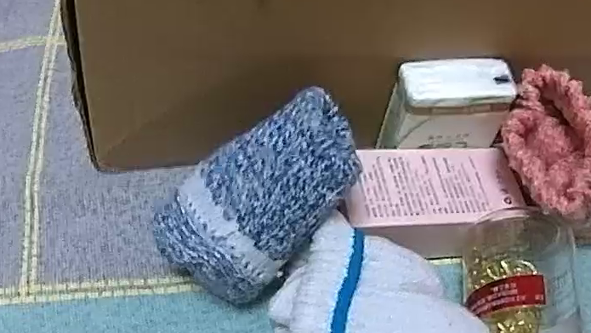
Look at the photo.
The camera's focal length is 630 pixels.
Question: Measured against the blue-grey sock near x=252, y=205, does the pink knitted sock near x=554, y=136 sit left or right in the frame?
Answer: Right.

Question: Is the pink box near x=412, y=198 found to the left or right of the blue-grey sock near x=252, y=205 in this wrist-cam image?
Answer: Right.

Question: In relation to the pink knitted sock near x=554, y=136, is the small white box near x=451, y=101 right or left in the image?
Answer: Left.

Question: Would the small white box near x=451, y=101 turn out narrow enough for fingers spreading to 30 millimetres?
Answer: No.

